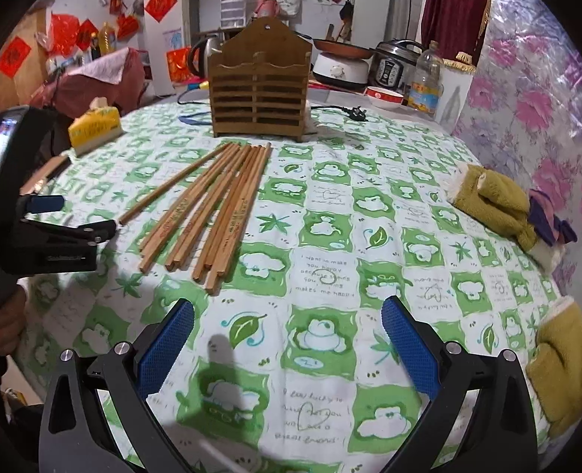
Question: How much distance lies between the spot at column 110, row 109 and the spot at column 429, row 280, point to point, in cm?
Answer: 58.1 centimetres

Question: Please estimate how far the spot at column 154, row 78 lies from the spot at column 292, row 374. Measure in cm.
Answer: 301.7 centimetres

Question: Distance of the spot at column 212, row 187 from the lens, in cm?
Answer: 22.7 centimetres

